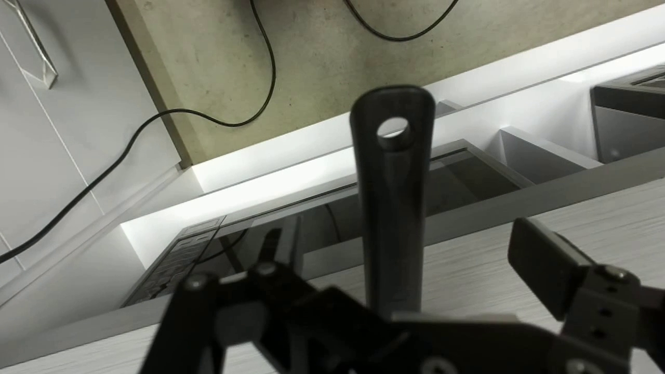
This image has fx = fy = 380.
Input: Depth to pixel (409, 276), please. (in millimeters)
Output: 164 millimeters or so.
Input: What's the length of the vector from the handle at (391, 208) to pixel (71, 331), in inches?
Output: 12.0 inches
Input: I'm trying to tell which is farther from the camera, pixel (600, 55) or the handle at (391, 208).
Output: Pixel (600, 55) is further.
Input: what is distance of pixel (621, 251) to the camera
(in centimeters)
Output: About 24.3 centimeters.
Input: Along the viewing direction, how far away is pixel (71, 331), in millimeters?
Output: 308 millimeters or so.
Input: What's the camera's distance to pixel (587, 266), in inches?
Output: Estimated at 4.8 inches.
